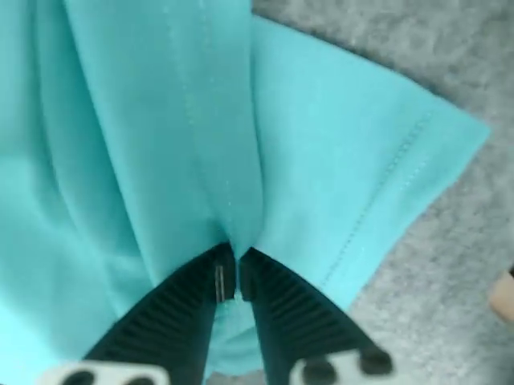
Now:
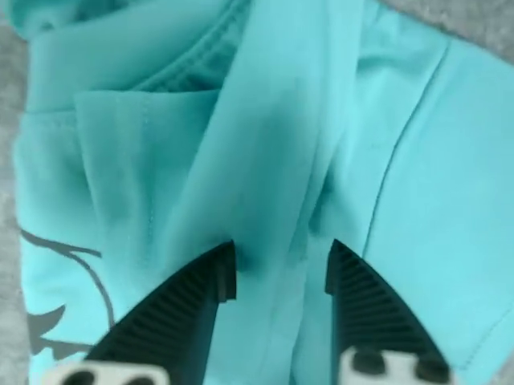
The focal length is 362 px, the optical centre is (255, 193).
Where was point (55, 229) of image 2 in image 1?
out of view
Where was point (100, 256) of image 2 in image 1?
out of view
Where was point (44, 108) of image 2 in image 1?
out of view
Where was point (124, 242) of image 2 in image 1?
out of view
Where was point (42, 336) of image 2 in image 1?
out of view
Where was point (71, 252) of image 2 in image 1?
out of view
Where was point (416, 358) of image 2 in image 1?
on the gripper
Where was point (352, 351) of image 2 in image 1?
on the gripper
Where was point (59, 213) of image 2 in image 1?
out of view
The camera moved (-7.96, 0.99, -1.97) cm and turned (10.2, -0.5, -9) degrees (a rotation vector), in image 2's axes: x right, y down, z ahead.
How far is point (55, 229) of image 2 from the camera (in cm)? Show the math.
Same point in image 1: out of view, so can't triangulate
Estimated depth ≈ 13.0 cm
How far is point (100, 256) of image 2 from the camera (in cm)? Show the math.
Same point in image 1: out of view, so can't triangulate
Estimated depth ≈ 13.4 cm
